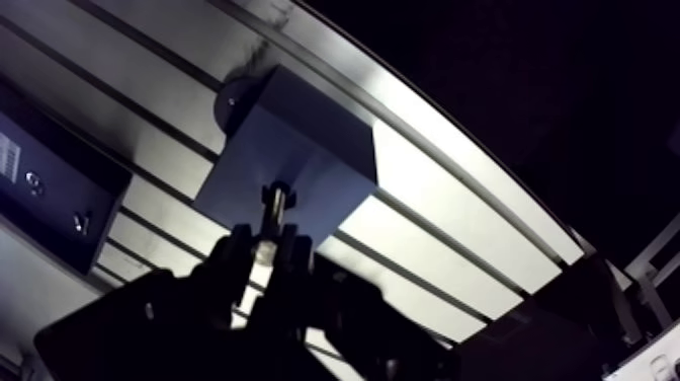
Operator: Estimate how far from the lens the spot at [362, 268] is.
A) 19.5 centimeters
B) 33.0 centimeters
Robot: B)
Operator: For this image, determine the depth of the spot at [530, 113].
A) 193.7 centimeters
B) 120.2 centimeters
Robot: B)
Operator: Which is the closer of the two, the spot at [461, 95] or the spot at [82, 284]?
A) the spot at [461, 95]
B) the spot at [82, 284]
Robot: B)
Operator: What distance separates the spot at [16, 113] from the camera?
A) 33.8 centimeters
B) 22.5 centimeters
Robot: B)
